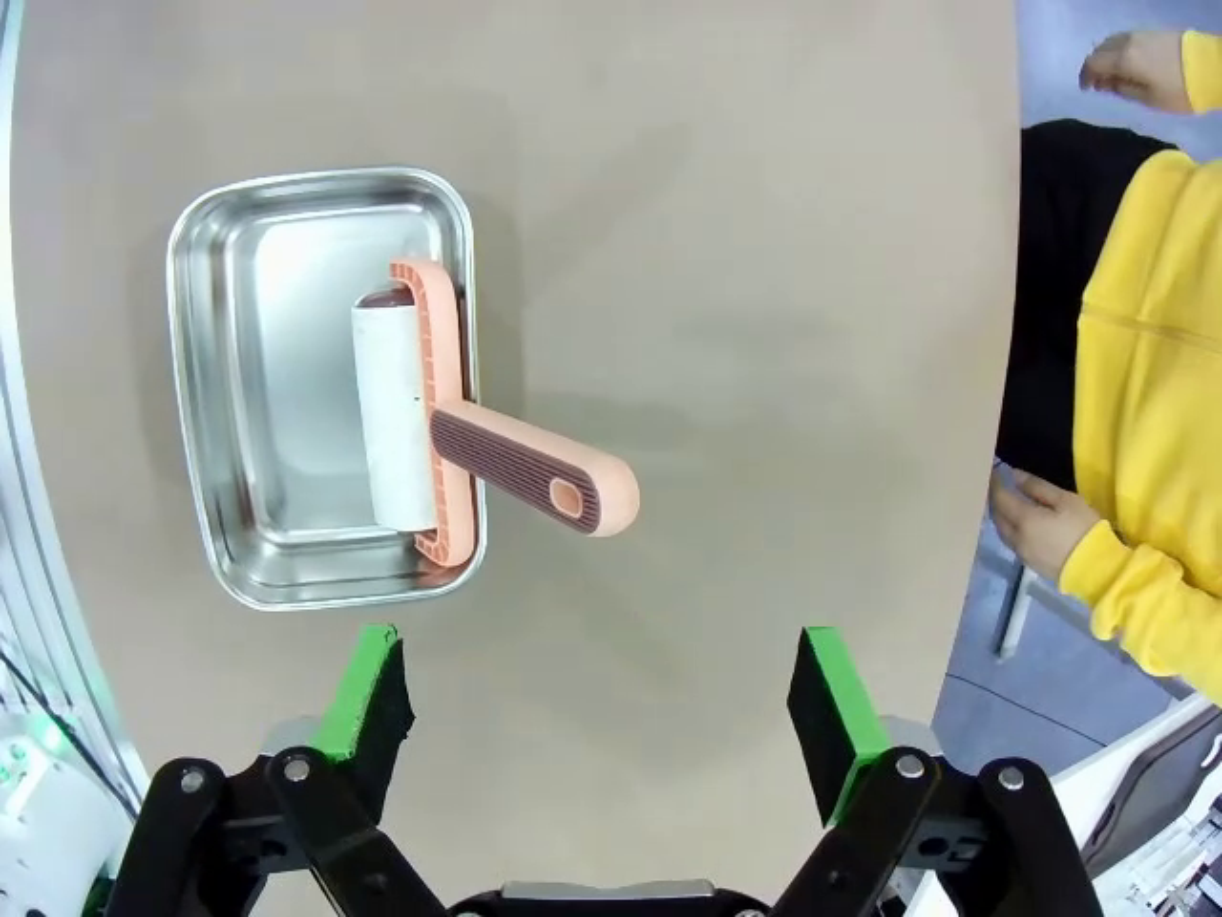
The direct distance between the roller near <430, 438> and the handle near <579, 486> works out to 10.1 centimetres.
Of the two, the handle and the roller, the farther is the roller.
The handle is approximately 2.4 centimetres in width.
